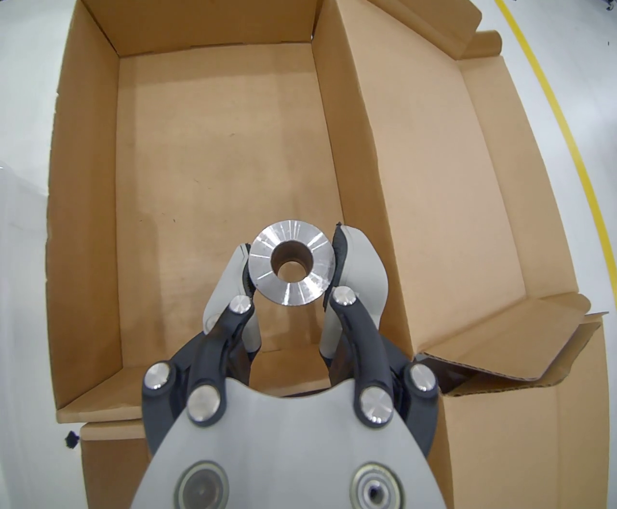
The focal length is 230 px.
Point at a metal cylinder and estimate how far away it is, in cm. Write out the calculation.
Location: (301, 243)
Opposite edges: (280, 303), (302, 222)
Span in pixels = √((302 − 280)² + (303 − 222)²) = 84 px
Physical span ≈ 4.0 cm
Distance = focal length × physical span ÷ span in pixels = 230 × 4.0 ÷ 84 = 11.0 cm
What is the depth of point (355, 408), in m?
0.06
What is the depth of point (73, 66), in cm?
15.6
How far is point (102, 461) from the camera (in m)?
0.12
